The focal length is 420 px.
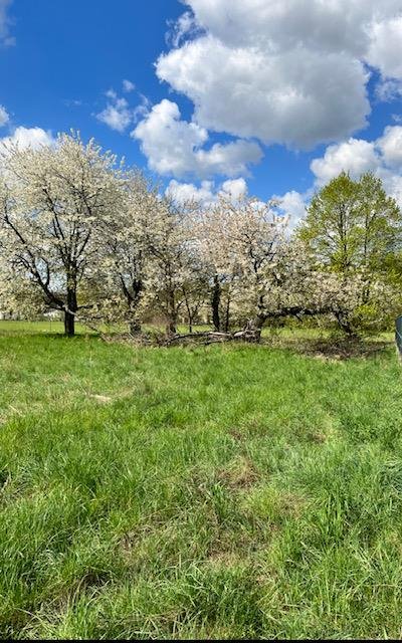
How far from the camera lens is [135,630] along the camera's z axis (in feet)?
7.80

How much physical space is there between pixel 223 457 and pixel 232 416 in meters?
1.72

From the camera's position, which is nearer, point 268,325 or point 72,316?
point 268,325

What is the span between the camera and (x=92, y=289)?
26.5 m

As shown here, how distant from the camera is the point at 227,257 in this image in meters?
21.8

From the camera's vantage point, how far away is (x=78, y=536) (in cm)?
321

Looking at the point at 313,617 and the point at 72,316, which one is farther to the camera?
the point at 72,316

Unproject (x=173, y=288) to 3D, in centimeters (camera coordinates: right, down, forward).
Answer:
(-165, -195, 2512)

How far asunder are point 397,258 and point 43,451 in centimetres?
2756

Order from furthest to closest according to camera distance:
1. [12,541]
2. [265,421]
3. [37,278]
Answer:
[37,278] > [265,421] > [12,541]

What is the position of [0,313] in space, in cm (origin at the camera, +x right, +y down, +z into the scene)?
(-1253, -47, 2631)

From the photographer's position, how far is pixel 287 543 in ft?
10.3

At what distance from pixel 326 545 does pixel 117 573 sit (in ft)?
4.99

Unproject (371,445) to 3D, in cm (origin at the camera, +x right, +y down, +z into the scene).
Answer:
(198, 144, 489)

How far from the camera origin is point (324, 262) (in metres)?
26.8

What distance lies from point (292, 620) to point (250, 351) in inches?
511

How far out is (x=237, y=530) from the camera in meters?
3.43

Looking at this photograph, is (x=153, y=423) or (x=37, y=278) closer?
(x=153, y=423)

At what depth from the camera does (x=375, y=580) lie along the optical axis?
2701 millimetres

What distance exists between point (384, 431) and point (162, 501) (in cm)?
322

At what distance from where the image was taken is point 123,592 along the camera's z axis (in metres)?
2.64

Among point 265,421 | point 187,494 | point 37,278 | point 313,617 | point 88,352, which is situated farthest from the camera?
point 37,278

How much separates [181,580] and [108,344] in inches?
652
